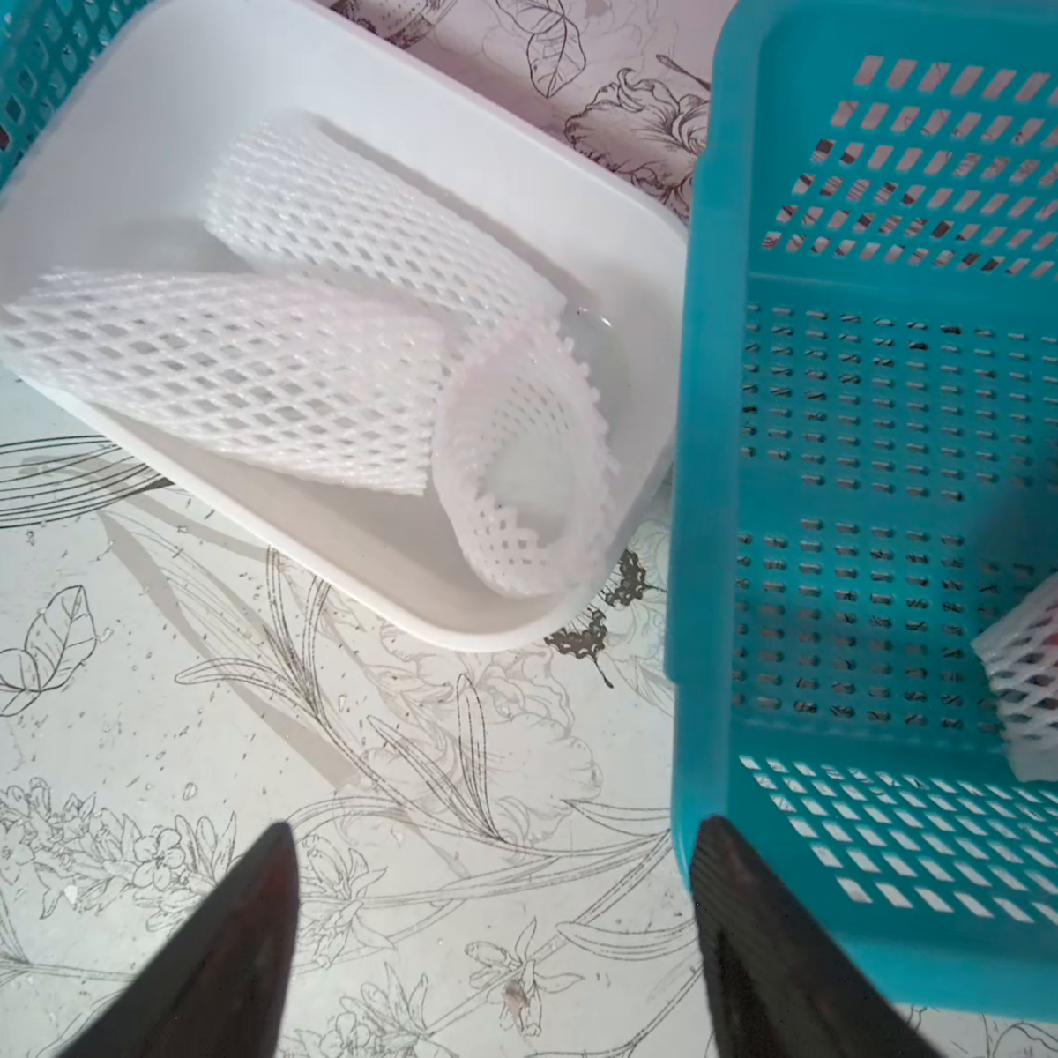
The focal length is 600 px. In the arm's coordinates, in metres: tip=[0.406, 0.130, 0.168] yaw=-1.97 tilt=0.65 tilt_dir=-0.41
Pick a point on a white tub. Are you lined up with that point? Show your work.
White tub: at (637, 237)
Going straight down, the gripper lands at: (496, 725)
Gap right in the picture ≈ 0.051 m
Gap up in the picture ≈ 0.168 m
Picture right, in the arm's axes = (cos(yaw), sin(yaw)) = (cos(-1.97), sin(-1.97)) = (-0.389, -0.921)
Picture up, in the arm's axes = (-sin(yaw), cos(yaw)) = (0.921, -0.389)
Move = gap right × picture right + gap up × picture up = 0.051 × (-0.389, -0.921) + 0.168 × (0.921, -0.389) = (0.135, -0.112) m
New position = tip + move = (0.406, 0.130) + (0.135, -0.112) = (0.541, 0.018) m
Length of the move = √(0.135² + (-0.112)²) = 0.175 m
Lined up (within 0.02 m)? 0.175 ≥ 0.02, so no
